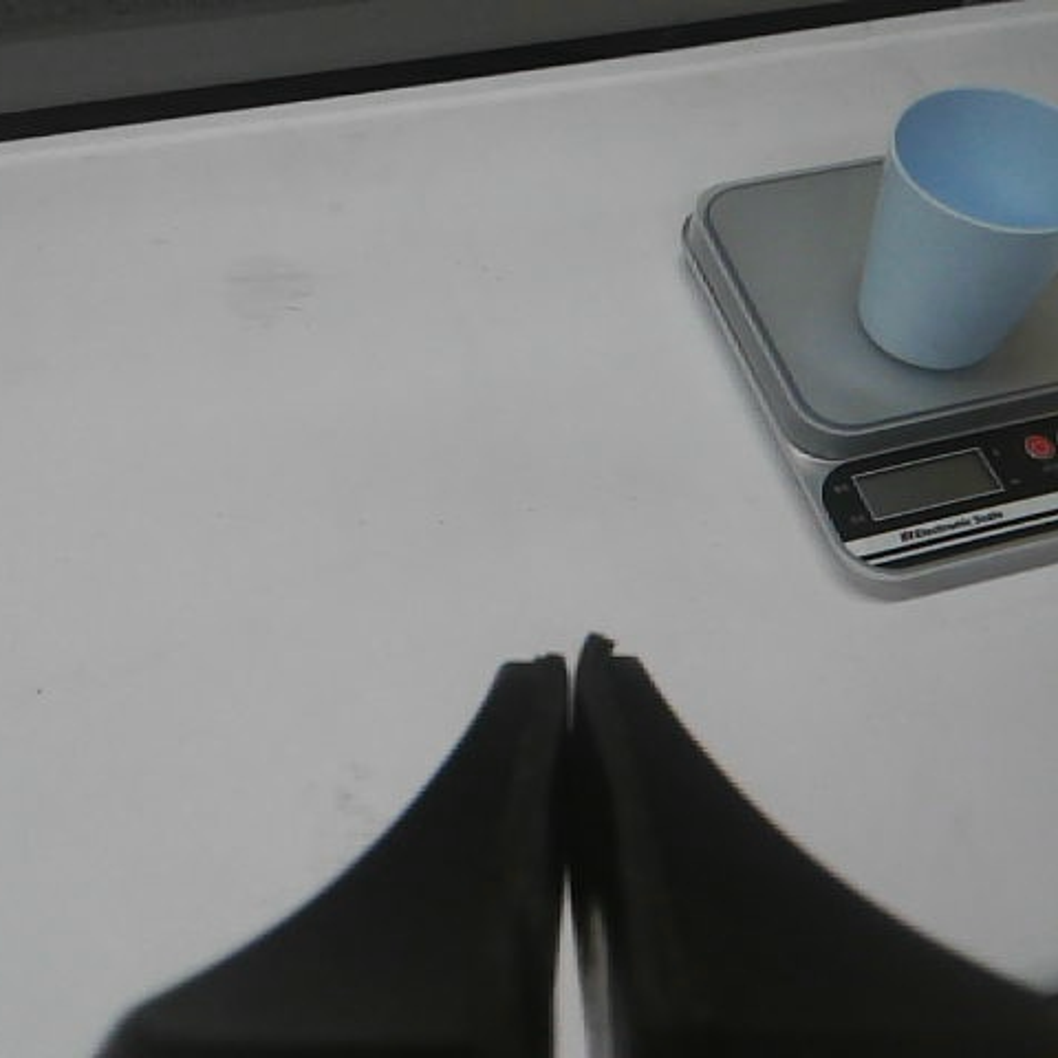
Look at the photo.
Suppose you trimmed away the left half of the picture. Would most of the cup remain? Format: JSON
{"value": "yes"}
Suppose the image is mirrored across its horizontal midline. Is the cup then right or left of centre? Format: JSON
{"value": "right"}
